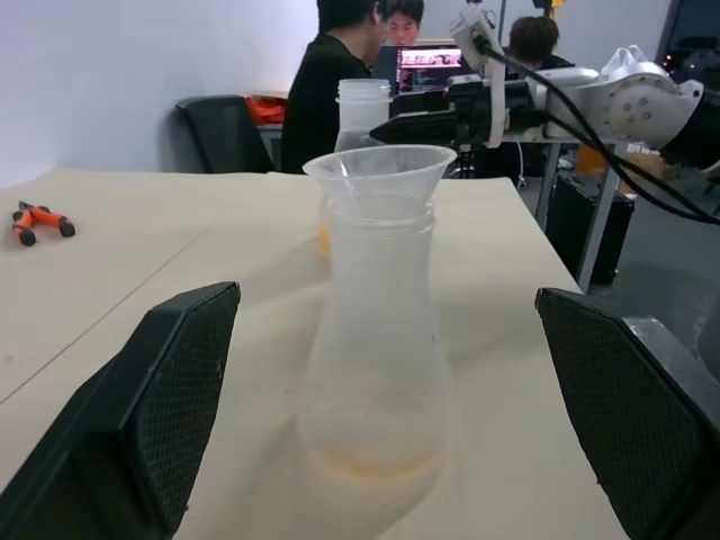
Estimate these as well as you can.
Between the surface at (280, 311) and the surface at (359, 494), how far is it?
A) 0.165 meters
B) 0.608 meters
C) 0.317 meters
A
In terms of distance from the camera, does the surface at (376, 236) exceed the surface at (267, 471)?
A) No
B) Yes
A
What's the camera depth reading for the surface at (374, 90)?
A) 0.167 meters
B) 0.365 meters
C) 0.796 meters
D) 0.077 meters
B
In this picture, how far from the camera is the surface at (280, 311)?
A) 1.440 meters
B) 0.330 meters
C) 0.689 meters
D) 3.007 meters
B
